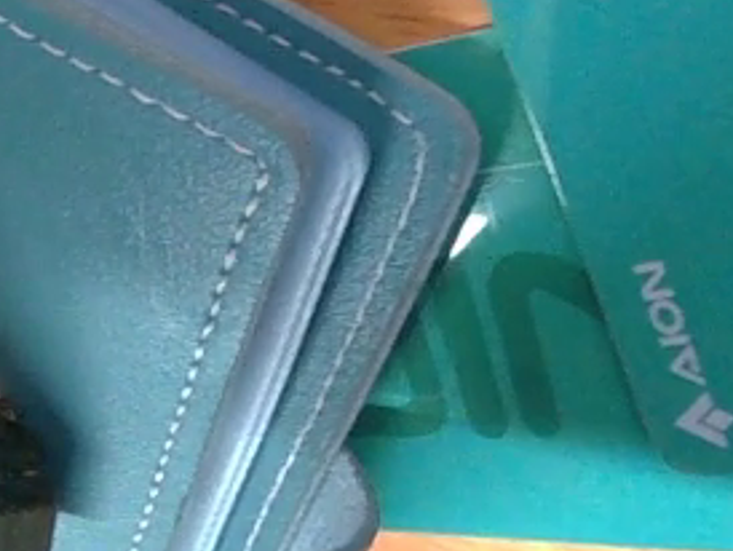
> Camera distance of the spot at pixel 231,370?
Depth: 96mm.
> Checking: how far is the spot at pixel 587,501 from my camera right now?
The depth is 108mm.
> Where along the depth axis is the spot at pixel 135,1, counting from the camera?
I'd estimate 94mm.
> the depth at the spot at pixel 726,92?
It's about 84mm away.
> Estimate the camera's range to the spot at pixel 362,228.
Around 91mm.
